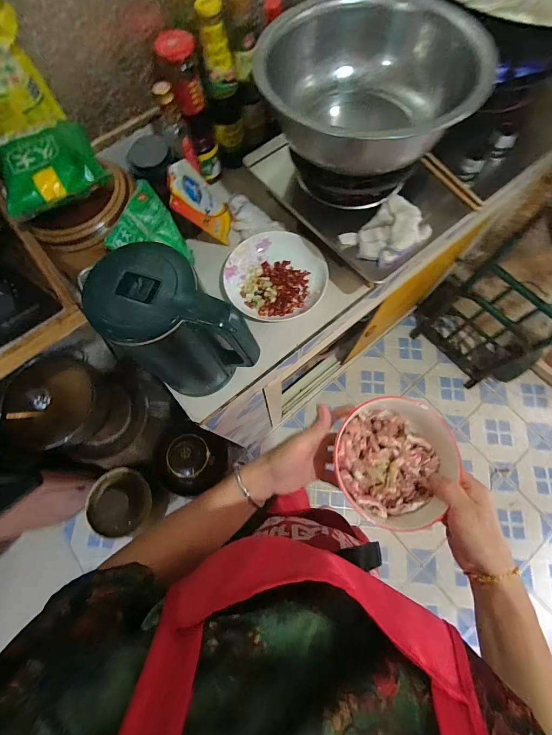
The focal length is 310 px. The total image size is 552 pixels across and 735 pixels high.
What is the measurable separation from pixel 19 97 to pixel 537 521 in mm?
1839

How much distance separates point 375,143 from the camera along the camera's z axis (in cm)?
49.8

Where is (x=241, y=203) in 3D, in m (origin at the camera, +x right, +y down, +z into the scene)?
(-0.074, -0.354, 0.671)

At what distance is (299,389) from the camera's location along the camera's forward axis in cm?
135.6

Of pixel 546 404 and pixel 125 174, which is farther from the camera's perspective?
pixel 546 404

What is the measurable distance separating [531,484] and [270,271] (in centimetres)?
134.9

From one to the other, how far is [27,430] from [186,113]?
89.2 cm

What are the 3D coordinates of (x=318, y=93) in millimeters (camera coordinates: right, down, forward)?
(74, -480, 545)

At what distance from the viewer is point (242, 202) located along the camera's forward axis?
67.6 centimetres

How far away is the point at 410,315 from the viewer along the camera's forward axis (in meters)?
1.420

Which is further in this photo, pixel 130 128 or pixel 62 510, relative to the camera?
pixel 62 510

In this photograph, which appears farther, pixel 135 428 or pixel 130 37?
pixel 135 428

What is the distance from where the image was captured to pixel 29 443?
0.891m

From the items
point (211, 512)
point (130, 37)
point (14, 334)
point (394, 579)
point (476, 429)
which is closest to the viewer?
point (211, 512)

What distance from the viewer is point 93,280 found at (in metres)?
0.365

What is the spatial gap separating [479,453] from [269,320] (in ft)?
3.820

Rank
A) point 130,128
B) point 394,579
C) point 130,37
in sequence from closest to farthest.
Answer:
1. point 130,37
2. point 130,128
3. point 394,579

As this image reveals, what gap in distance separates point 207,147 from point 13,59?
322mm

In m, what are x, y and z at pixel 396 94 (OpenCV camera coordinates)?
(0.211, -0.477, 0.543)

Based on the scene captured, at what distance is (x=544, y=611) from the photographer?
1.121 m

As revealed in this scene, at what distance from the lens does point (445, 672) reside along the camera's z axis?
0.715 feet

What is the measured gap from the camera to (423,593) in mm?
1132

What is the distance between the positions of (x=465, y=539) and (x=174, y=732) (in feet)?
1.005
